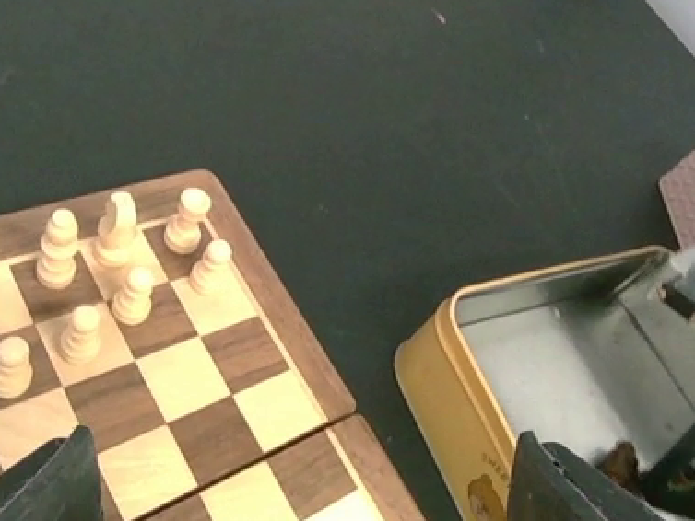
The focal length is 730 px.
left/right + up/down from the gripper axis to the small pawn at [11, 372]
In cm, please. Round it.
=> 11 left / 9 down
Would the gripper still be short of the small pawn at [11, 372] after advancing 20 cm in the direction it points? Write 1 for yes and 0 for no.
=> 0
